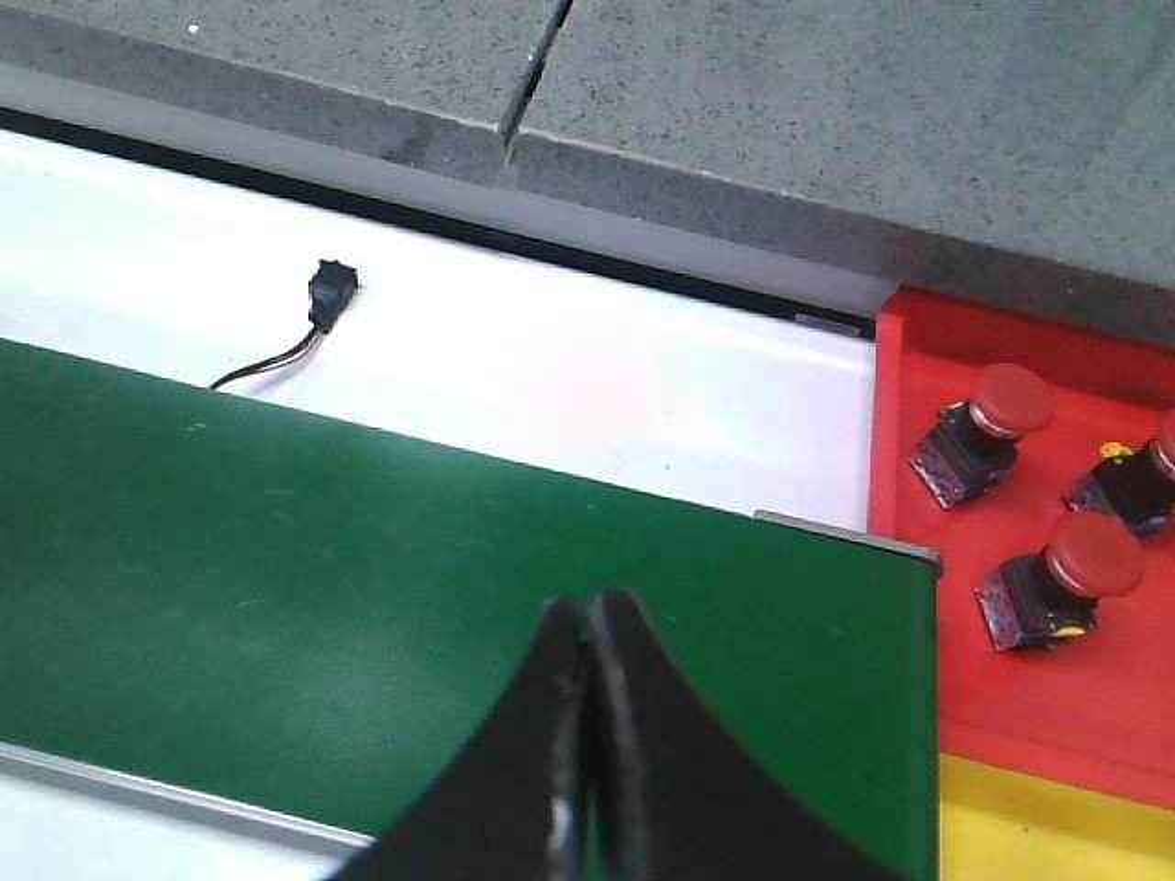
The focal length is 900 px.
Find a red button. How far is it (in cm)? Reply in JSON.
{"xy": [1095, 555], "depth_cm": 36.5}
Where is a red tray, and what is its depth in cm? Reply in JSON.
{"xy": [1078, 714], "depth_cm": 40.5}
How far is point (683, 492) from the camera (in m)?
0.448
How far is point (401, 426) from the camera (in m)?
0.455
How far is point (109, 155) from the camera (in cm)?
54.3
